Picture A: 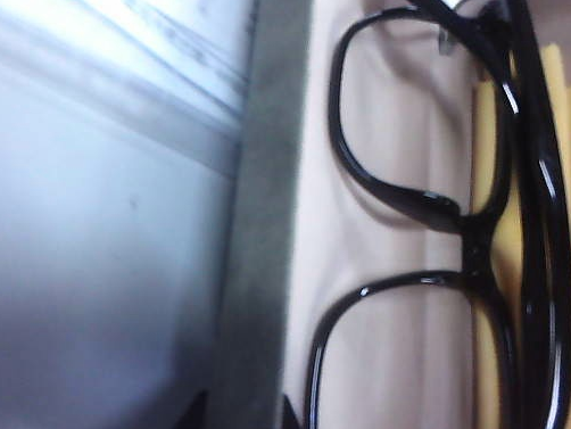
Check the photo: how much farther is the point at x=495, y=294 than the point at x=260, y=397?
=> approximately 2.3 inches
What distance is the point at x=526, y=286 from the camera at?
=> approximately 5.3 inches
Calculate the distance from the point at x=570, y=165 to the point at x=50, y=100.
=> approximately 5.3 inches
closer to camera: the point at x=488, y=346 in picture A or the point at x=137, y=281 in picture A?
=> the point at x=137, y=281 in picture A
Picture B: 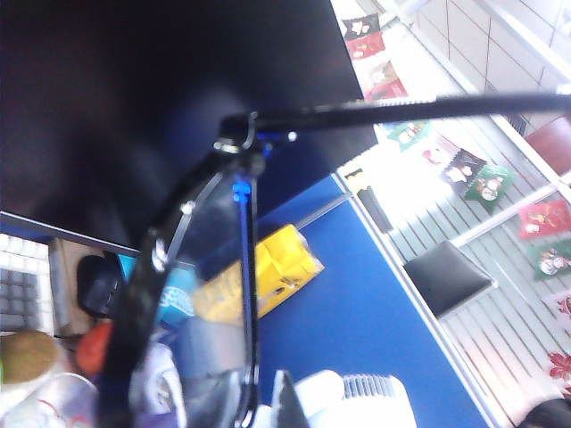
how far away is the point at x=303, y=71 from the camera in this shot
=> approximately 14.7 inches
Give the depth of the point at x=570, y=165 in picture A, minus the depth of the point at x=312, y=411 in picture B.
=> -18.6 inches
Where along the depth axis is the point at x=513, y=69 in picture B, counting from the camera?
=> approximately 89.8 inches
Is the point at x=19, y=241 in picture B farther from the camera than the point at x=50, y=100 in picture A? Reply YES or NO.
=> YES
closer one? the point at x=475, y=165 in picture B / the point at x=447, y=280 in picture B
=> the point at x=447, y=280 in picture B
